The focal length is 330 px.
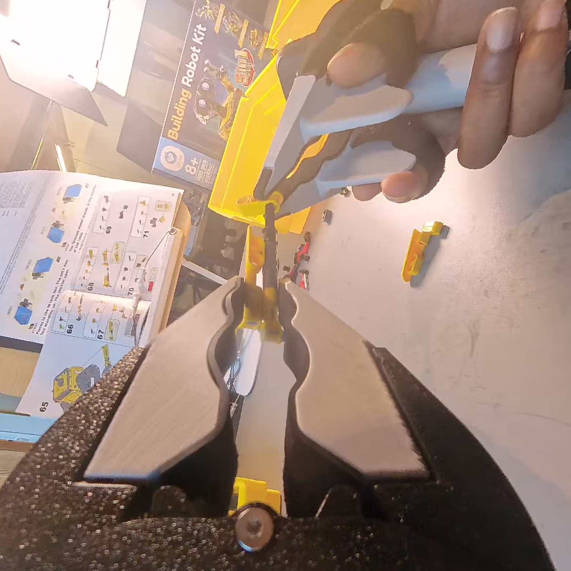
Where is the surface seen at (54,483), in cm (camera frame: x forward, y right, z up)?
(5.5, -4.3, -3.7)

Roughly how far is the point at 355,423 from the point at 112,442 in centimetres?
5.2

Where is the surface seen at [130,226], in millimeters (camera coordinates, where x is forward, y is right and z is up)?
(509, -243, 87)

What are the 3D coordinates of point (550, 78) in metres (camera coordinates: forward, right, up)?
(0.161, 0.111, 0.087)

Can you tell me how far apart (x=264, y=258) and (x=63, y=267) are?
465 millimetres

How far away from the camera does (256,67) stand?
693 mm

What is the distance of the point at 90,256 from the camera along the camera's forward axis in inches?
19.28

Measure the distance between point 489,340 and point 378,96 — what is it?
0.476 feet

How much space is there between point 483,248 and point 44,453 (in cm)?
24.4

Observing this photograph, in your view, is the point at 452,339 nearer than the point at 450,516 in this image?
No

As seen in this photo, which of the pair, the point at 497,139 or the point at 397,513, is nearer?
the point at 397,513

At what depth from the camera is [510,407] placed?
0.18m

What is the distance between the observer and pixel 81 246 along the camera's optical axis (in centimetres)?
49.6

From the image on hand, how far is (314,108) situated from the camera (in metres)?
0.17

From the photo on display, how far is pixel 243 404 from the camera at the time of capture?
496mm

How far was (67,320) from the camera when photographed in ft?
1.43

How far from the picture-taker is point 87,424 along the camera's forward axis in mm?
67

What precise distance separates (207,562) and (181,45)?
814mm

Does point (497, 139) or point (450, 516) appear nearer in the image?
point (450, 516)

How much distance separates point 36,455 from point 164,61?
785 millimetres

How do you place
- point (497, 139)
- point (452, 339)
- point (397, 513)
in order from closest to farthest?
point (397, 513) → point (497, 139) → point (452, 339)

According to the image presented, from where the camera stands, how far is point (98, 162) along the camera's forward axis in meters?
3.36

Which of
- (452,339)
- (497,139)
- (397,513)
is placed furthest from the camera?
(452,339)
